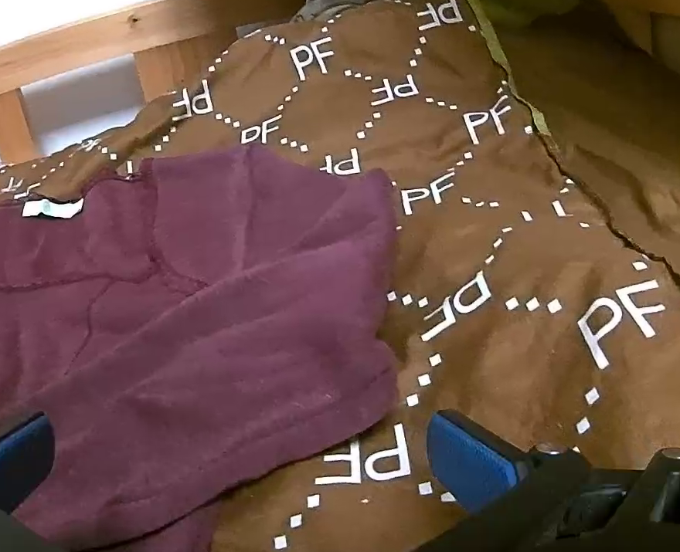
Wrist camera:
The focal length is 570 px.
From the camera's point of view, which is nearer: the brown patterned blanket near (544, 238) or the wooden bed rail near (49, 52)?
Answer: The brown patterned blanket
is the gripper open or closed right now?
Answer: The gripper is open, with its two blue-padded fingers spread well apart.
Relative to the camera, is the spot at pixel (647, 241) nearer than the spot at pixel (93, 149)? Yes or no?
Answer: Yes
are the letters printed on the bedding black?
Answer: No, they're white.
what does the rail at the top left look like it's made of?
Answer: Light-colored wood.
